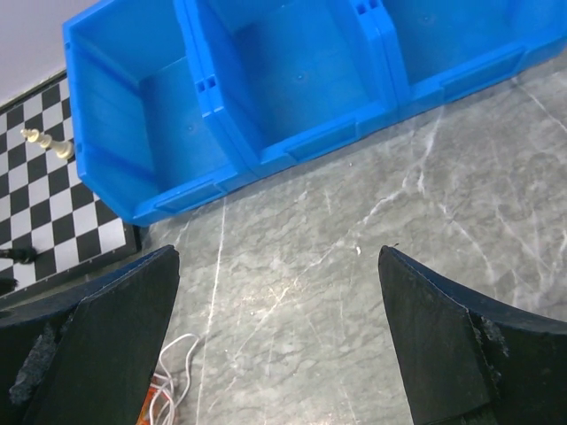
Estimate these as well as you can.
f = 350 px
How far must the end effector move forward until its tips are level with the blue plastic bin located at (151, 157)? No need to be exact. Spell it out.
Twenty-five centimetres
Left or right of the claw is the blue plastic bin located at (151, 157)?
Left
